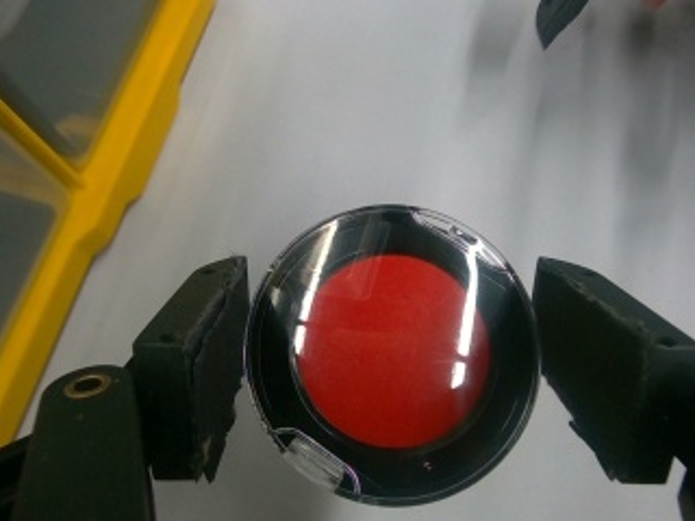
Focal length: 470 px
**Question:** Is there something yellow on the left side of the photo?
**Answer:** Yes, there is something yellow on the left side.

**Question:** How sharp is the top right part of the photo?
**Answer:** Somewhat blurry

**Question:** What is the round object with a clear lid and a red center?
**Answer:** A makeup compact

**Question:** Find the distance between the case near (389, 352) and the camera. Give it in cm. Digits only.
**Answer:** 8.4

